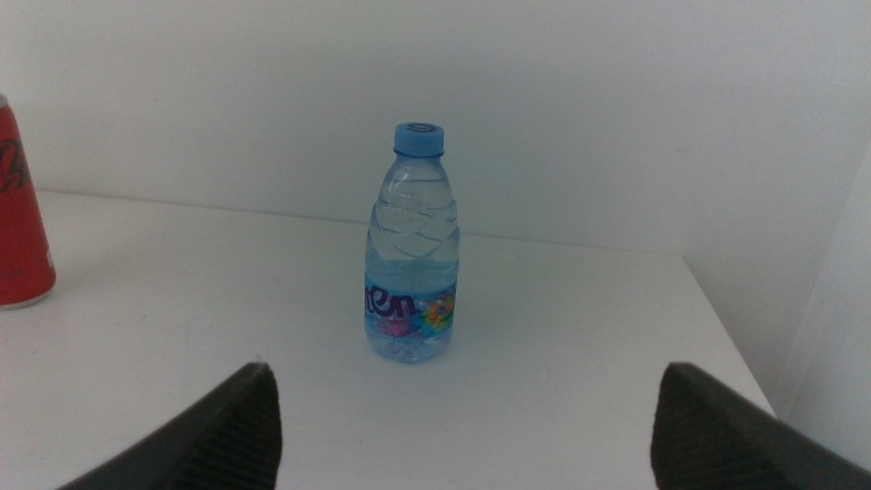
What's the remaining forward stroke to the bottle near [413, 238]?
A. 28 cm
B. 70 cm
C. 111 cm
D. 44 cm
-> A.
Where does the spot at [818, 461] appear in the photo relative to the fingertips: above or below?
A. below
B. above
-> A.
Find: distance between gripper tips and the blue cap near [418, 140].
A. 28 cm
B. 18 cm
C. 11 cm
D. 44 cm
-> A.
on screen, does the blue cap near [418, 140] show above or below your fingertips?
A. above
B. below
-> A.
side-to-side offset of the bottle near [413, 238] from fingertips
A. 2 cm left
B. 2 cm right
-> A.
